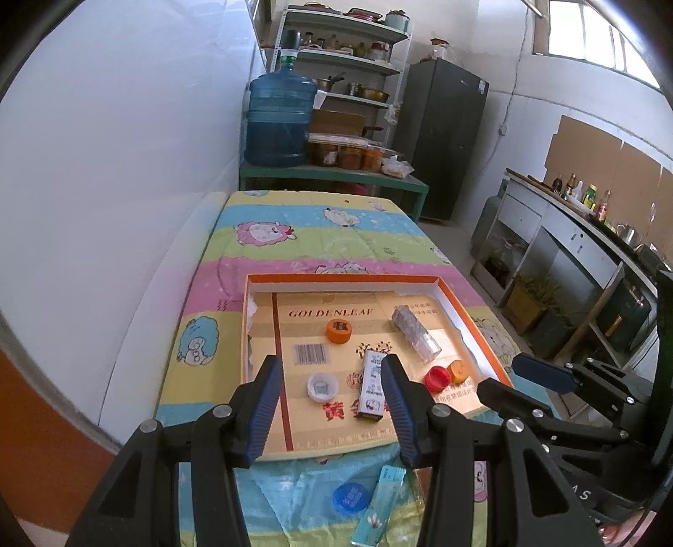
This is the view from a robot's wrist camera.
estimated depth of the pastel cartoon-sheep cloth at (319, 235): 51 centimetres
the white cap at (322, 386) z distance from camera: 25 centimetres
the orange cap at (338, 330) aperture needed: 3 centimetres
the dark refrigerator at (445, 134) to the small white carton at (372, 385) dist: 216 centimetres
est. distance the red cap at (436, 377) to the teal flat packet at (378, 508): 17 centimetres
